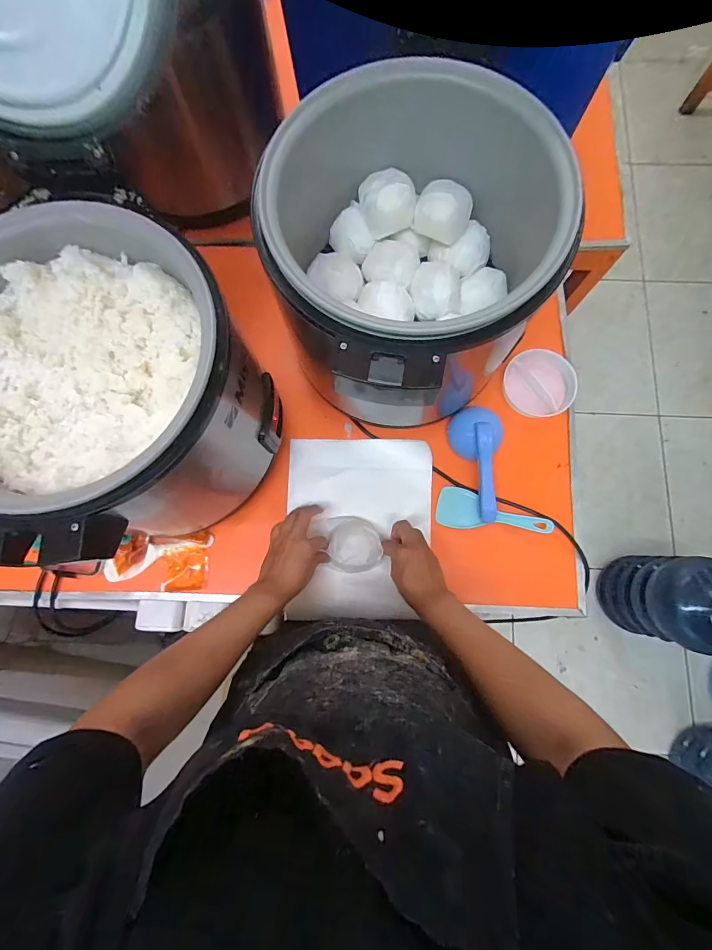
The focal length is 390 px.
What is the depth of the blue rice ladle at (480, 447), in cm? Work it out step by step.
Opposite edges: (490, 410), (481, 521)
True span ≈ 19.1 cm
Span in pixels = √((490 − 481)² + (521 − 410)²) = 111 px
Distance from the camera = focal length × true span / span in pixels = 390 × 19.1 / 111 = 67.1 cm
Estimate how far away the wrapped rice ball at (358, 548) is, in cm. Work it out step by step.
Opposite edges: (354, 516), (354, 573)
True span ≈ 9.5 cm
Span in pixels = 573 − 516 = 57 px
Distance from the camera = focal length × true span / span in pixels = 390 × 9.5 / 57 = 65.0 cm
